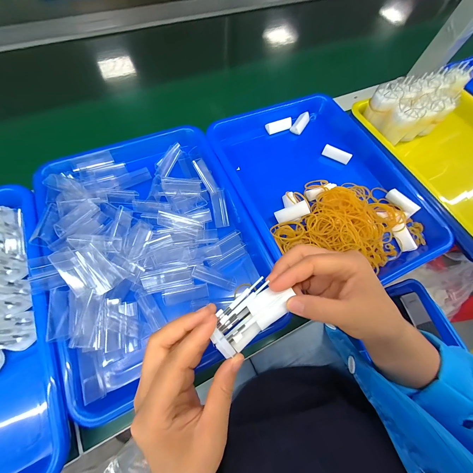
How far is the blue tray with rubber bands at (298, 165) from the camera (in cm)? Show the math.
Endpoints: (284, 102), (384, 285)
True size ≈ 33.3 cm
Apparent size = √((384 - 284)² + (285 - 102)²) = 209 px
Focal length ≈ 210 px
Distance = focal length × true size / apparent size = 210 × 33.3 / 209 = 33.5 cm
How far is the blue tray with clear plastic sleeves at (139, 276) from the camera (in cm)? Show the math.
Endpoints: (50, 162), (119, 416)
True size ≈ 34.6 cm
Apparent size = √((119 - 50)² + (416 - 162)²) = 263 px
Distance = focal length × true size / apparent size = 210 × 34.6 / 263 = 27.6 cm
